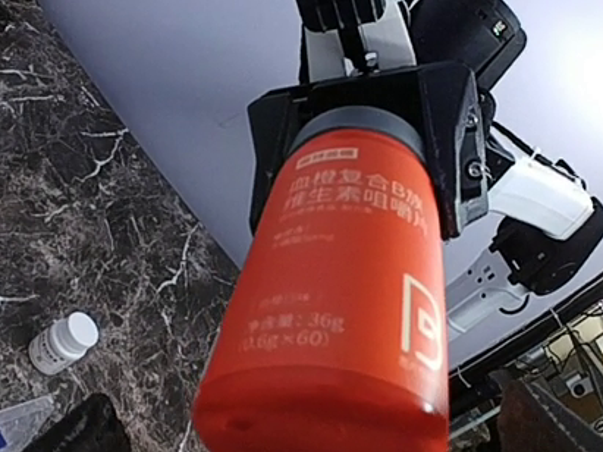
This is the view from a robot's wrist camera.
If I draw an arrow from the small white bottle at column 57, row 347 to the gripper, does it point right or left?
right
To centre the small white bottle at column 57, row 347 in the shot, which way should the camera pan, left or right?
left
